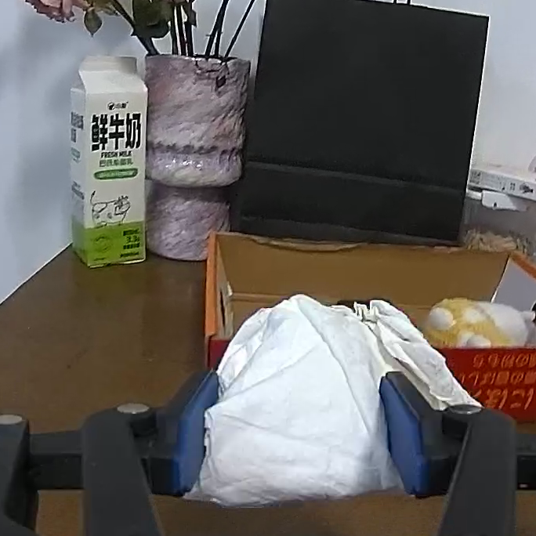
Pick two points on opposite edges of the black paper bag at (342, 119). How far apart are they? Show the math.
Real span: about 25.6 cm
Edge pixels: (247, 107), (473, 137)
Apparent span = sqrt((473 - 247)^2 + (137 - 107)^2) = 228 px
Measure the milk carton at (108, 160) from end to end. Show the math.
Real span: about 23.9 cm
Edge pixels: (108, 56), (108, 266)
Apparent span = 266 - 56 = 210 px
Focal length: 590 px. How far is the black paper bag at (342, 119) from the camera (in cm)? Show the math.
Distance from the camera = focal length * real span / apparent span = 590 * 25.6 / 228 = 66.2 cm
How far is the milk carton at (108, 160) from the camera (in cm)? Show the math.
Distance from the camera = focal length * real span / apparent span = 590 * 23.9 / 210 = 67.1 cm
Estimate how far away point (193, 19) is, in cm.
58.5
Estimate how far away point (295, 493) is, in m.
0.124
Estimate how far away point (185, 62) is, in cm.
61.2
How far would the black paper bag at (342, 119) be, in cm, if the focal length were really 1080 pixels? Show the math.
Distance from the camera = focal length * real span / apparent span = 1080 * 25.6 / 228 = 121.3 cm
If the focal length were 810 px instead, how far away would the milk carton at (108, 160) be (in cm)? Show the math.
Distance from the camera = focal length * real span / apparent span = 810 * 23.9 / 210 = 92.2 cm
